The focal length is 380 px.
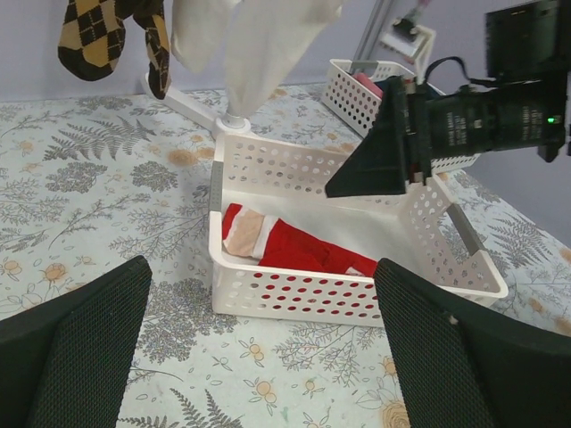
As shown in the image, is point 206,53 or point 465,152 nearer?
point 465,152

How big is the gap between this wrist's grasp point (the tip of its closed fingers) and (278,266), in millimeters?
265

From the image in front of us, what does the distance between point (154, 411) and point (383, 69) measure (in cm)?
80.1

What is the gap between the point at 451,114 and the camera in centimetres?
34.5

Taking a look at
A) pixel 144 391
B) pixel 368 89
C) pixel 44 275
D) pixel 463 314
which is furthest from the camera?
pixel 368 89

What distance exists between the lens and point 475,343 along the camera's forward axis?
0.08 metres

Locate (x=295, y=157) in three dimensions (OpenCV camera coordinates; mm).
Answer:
(12, -71, 487)

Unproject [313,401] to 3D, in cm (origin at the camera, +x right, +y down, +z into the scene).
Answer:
(2.4, 16.4, 33.2)

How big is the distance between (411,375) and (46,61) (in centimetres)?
62.9

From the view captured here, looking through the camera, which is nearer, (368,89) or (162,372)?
(162,372)

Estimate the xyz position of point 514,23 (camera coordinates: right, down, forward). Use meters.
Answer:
(0.180, -0.150, 0.308)

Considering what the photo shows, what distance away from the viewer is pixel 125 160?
0.50m

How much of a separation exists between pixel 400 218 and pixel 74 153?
1.480 feet

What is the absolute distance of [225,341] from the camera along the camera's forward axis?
34.9 cm

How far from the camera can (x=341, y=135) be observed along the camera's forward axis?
2.352 feet

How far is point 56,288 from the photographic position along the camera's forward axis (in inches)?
13.36

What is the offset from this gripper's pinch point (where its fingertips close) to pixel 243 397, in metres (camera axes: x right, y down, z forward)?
(-0.027, 0.133, 0.168)

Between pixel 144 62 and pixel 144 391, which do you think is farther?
pixel 144 62

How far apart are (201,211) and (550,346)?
424mm

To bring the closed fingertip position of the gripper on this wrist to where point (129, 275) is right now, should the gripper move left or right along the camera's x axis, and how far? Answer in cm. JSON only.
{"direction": "left", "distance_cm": 4.4}

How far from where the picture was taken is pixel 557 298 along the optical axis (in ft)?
1.76

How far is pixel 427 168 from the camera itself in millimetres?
350

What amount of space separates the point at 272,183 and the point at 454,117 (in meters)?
0.24

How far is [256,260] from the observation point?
1.383 feet

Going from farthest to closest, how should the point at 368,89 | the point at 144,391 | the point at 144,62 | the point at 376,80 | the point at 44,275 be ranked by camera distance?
the point at 376,80 → the point at 368,89 → the point at 144,62 → the point at 44,275 → the point at 144,391

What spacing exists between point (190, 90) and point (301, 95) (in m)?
0.23

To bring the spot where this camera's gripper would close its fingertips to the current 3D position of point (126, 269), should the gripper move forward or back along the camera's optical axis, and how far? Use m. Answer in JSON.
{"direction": "back", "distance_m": 0.021}
